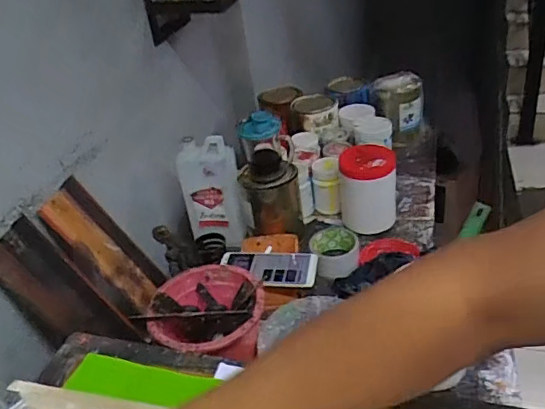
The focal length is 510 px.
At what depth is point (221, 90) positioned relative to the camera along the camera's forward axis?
1152mm

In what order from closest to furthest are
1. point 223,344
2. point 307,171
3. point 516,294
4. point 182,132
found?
1. point 516,294
2. point 223,344
3. point 307,171
4. point 182,132

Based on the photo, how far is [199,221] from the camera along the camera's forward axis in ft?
3.175

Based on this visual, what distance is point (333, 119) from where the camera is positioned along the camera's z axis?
111.8 centimetres

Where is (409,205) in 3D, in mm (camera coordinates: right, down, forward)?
(274, 1, 1028)

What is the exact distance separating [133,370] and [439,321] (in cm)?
37.6

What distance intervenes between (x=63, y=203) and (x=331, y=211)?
0.543 meters

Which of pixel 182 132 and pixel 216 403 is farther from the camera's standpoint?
pixel 182 132

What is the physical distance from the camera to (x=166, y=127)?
1304mm

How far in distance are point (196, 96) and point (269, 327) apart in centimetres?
65.6

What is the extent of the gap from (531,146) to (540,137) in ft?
0.288

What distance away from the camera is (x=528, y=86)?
93.53 inches

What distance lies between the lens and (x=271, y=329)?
71.5cm

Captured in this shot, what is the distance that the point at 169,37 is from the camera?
100.6 centimetres

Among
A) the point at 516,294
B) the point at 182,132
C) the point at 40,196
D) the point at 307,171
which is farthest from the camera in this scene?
the point at 182,132

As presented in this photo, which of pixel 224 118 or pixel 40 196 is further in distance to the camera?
pixel 224 118

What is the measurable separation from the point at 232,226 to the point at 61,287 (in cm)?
35.8

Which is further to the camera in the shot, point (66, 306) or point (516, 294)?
point (66, 306)

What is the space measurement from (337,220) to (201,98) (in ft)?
1.445

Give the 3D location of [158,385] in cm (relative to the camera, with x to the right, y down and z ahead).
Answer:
(-12.2, 19.3, 55.2)

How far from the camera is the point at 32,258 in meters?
0.653

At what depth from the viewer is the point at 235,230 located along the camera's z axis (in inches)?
37.94

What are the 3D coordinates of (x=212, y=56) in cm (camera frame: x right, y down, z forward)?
(-12.3, -30.3, 104.5)
